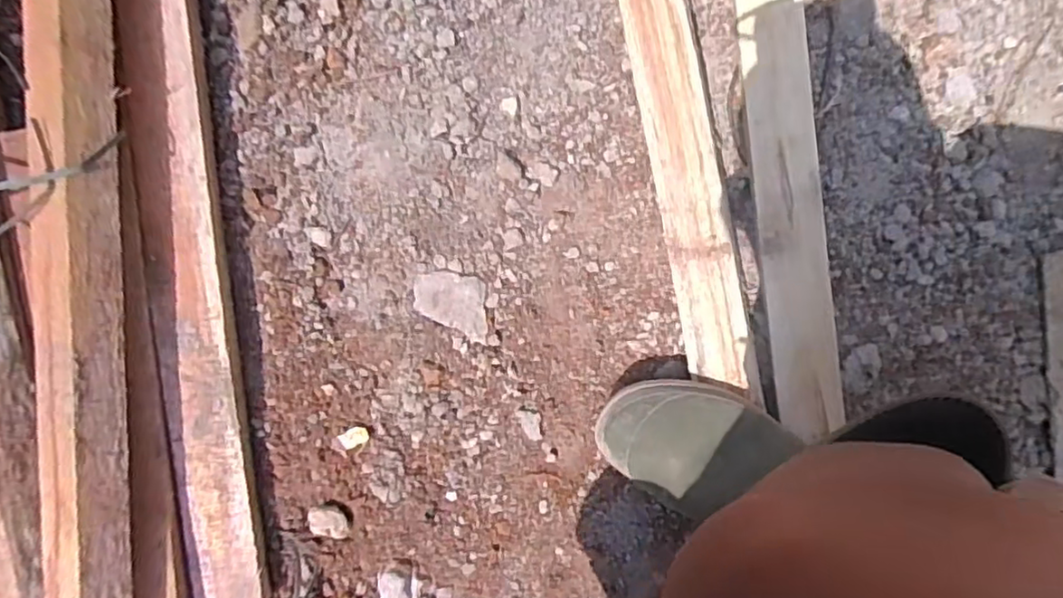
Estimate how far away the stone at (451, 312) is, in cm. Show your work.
Endpoints: (413, 308), (486, 308)
Physical size: about 6.8 cm
Size in the image = 486 - 413 = 73 px
Focal length: about 640 px
Distance = focal length * physical size / size in the image = 640 * 6.8 / 73 = 59.6 cm
